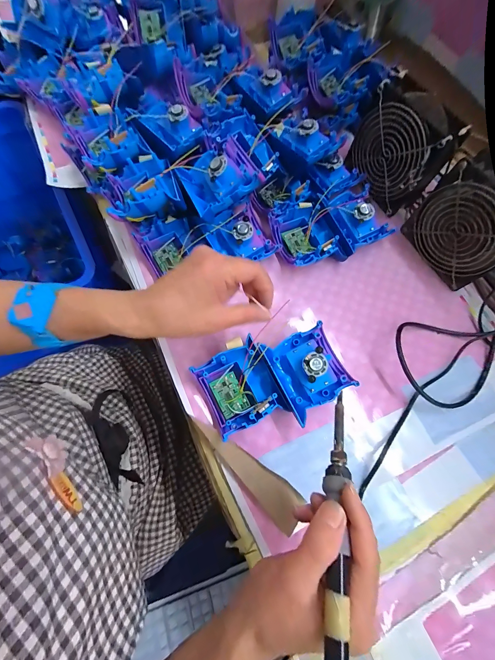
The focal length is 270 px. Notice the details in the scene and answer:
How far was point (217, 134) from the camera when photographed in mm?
332

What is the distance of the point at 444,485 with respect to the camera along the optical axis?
294mm

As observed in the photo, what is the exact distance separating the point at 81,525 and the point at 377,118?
535 millimetres

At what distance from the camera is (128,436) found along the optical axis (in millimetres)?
388

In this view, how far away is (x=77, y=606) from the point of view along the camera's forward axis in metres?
0.181

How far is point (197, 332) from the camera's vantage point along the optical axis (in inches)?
9.25

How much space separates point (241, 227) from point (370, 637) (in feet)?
1.201

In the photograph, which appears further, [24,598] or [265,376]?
[265,376]

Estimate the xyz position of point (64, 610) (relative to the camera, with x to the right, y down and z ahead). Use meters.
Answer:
(-0.118, 0.181, 0.174)

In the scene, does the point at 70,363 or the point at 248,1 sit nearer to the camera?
the point at 70,363

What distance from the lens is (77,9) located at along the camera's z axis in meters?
0.426

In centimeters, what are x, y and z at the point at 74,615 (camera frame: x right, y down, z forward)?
(-11.4, 18.8, 17.8)

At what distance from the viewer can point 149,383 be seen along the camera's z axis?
49.0cm

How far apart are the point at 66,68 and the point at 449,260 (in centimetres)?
61.4

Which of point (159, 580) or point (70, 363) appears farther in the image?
point (159, 580)

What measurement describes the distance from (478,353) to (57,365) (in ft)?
1.957

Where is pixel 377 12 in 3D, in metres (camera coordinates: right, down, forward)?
(0.237, -0.577, 0.489)

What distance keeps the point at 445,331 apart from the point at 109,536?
1.396 feet

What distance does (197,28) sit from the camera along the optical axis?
0.440 metres

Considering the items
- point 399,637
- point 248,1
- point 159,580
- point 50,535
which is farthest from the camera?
point 159,580

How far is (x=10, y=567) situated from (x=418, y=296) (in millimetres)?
467

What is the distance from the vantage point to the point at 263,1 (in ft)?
1.552

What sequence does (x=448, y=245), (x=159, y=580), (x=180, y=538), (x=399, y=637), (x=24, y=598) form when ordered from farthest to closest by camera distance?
(x=159, y=580) → (x=180, y=538) → (x=448, y=245) → (x=399, y=637) → (x=24, y=598)
